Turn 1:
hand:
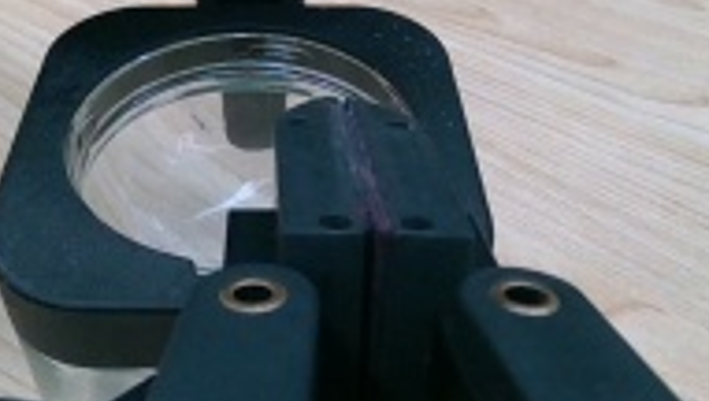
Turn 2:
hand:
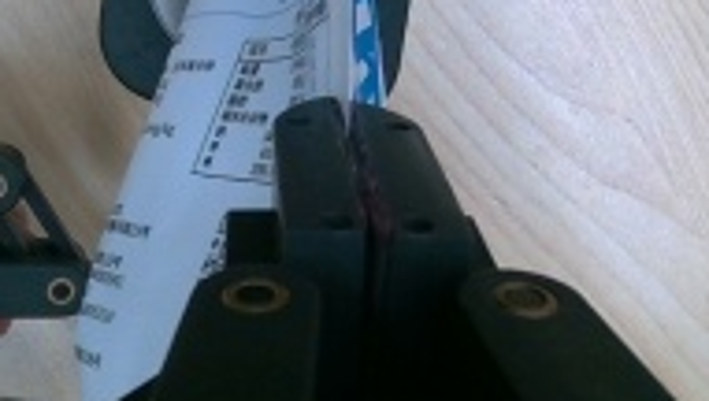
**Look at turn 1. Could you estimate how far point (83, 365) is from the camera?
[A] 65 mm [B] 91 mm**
B

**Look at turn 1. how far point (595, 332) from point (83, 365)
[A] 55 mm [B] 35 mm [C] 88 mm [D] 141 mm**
A

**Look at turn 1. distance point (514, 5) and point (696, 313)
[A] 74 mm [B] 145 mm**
B

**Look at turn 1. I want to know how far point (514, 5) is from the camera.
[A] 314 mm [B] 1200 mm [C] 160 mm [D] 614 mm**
A

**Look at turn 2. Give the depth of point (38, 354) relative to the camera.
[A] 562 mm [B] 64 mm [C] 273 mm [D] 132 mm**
C

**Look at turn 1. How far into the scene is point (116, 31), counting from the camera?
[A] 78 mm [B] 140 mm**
B

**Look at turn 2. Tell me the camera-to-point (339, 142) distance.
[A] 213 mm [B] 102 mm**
B

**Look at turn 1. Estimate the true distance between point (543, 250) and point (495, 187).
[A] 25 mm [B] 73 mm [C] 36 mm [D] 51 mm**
A

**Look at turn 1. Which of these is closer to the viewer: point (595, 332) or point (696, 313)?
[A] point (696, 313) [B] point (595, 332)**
B

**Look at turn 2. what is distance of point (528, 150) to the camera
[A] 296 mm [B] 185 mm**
A

